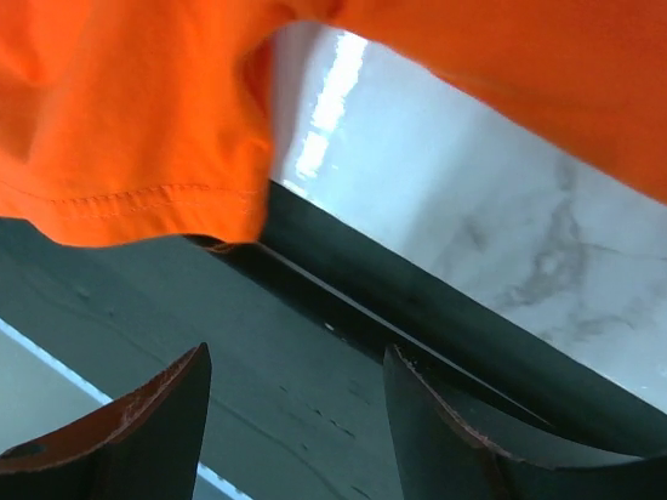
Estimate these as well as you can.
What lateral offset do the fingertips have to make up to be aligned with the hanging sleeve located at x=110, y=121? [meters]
left: 0.056 m
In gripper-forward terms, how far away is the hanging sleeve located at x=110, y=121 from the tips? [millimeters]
approximately 53 mm
